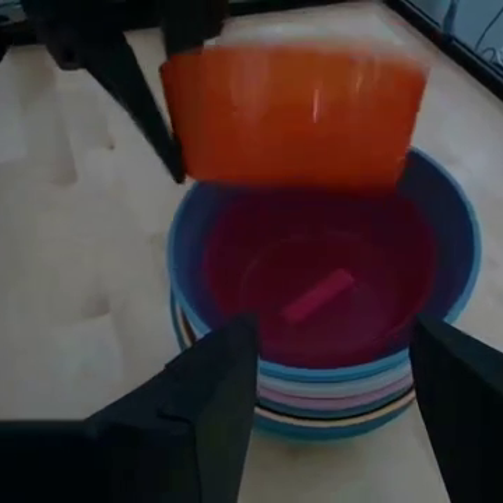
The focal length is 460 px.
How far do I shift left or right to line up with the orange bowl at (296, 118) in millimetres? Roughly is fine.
Left by 7 mm.
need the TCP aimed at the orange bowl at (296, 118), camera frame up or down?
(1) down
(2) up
2
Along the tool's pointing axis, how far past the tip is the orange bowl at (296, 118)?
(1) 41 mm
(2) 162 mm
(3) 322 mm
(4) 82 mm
4
